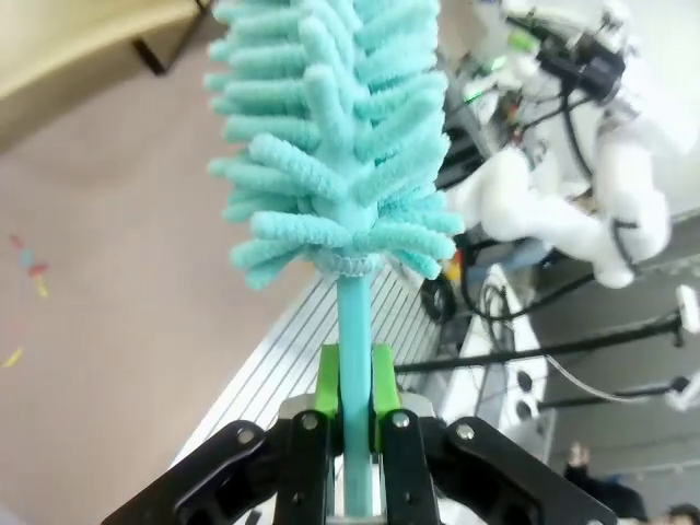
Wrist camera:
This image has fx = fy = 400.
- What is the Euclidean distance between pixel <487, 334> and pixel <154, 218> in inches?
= 39
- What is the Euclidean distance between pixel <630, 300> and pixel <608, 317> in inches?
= 10
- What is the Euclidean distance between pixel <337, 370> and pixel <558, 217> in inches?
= 35
